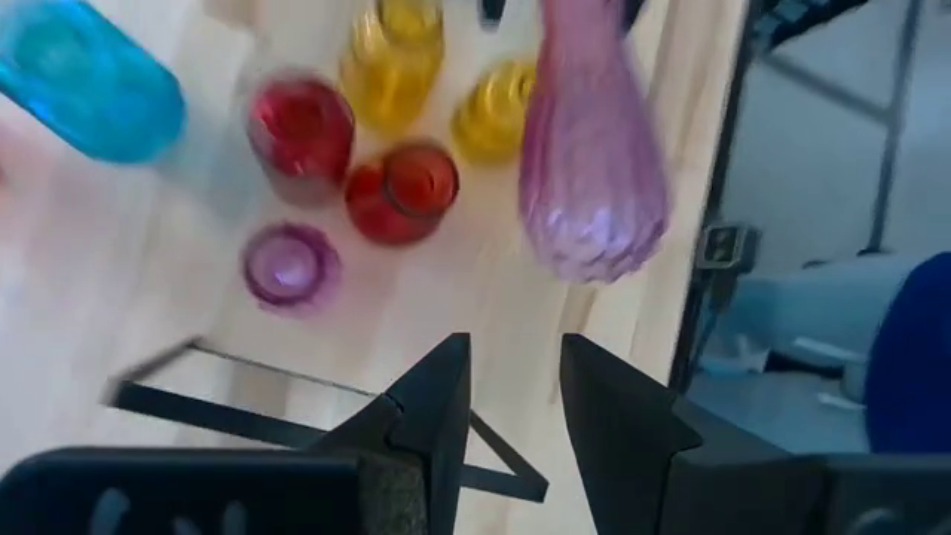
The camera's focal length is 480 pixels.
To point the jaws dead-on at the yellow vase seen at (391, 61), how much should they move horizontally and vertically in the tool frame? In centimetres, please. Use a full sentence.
Move the gripper 5.9 cm to the left and 7.4 cm up.
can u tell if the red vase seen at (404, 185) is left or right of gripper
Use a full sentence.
Relative to my fingers, the red vase seen at (404, 185) is on my left.
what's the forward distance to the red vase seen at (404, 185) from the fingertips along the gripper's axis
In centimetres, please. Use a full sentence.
In the pointing direction, the distance still to close between the jaws and the red vase seen at (404, 185) is 16.3 cm.
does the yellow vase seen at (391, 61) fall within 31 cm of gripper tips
Yes
